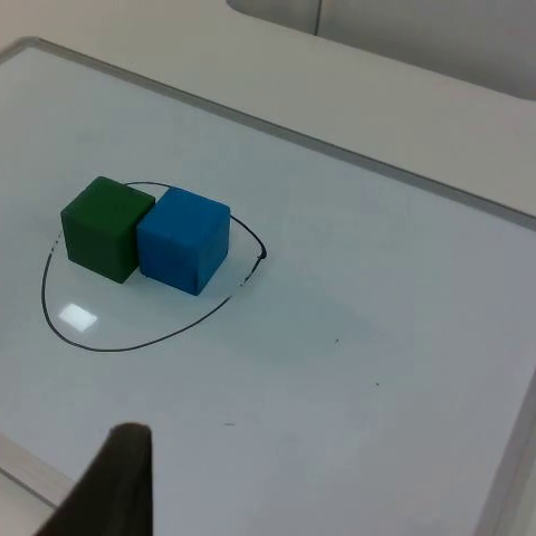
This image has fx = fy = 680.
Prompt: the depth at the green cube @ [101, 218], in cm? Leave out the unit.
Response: 47.5

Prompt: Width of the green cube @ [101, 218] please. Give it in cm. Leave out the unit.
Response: 5.6

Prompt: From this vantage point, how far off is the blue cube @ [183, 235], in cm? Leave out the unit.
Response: 46.1

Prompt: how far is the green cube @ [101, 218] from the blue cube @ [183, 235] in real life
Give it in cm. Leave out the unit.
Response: 6.1

